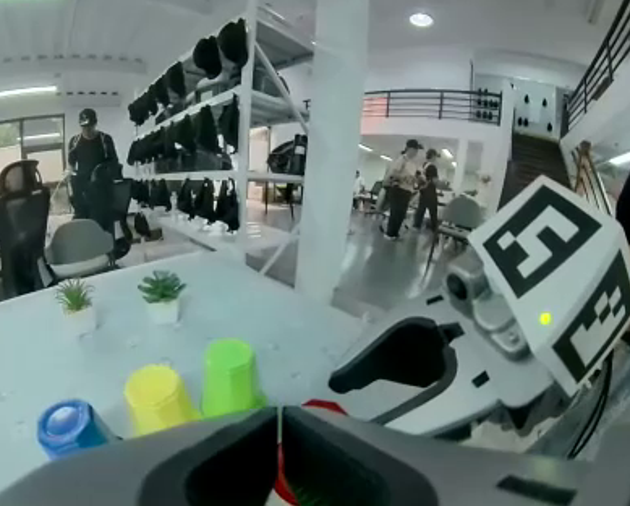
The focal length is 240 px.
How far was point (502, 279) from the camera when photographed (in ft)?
0.37

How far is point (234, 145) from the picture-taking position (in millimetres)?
1127

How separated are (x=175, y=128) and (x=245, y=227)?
36.65 inches

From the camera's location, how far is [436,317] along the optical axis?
0.530 ft

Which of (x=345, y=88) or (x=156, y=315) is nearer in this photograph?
(x=156, y=315)

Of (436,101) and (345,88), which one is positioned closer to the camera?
(345,88)

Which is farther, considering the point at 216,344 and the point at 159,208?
the point at 159,208

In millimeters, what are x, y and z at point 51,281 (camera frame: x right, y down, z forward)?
(-1426, 100, 874)

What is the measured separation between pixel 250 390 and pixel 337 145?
1396 millimetres

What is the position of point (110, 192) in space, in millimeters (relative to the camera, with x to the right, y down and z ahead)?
(-1628, -560, 1586)

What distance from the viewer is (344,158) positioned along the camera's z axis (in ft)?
4.63

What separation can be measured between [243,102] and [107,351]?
47.06 inches

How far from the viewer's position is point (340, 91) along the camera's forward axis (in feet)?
4.21

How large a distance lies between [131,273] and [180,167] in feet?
4.83

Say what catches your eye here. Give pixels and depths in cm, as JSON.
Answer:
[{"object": "white pillar", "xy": [331, 120], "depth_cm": 133.1}]

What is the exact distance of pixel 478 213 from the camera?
226.1 cm

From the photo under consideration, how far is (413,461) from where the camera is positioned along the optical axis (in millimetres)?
59

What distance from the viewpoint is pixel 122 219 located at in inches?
69.59
